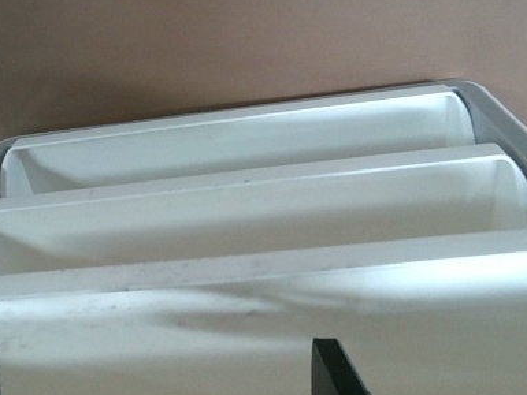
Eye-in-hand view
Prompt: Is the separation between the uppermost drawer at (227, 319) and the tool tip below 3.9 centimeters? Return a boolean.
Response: True

